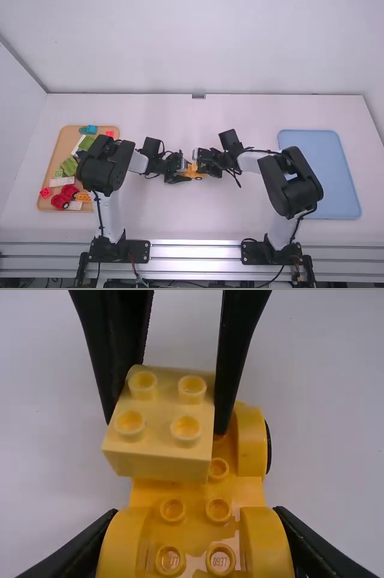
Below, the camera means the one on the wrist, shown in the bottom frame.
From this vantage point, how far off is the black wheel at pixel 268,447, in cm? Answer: Approx. 9.6 centimeters.
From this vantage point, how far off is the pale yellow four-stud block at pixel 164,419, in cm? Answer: Approx. 7.5 centimeters.
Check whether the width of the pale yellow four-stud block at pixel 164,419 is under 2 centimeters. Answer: No.
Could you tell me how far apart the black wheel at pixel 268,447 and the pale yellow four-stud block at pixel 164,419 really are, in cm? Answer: Approx. 4.6 centimeters.
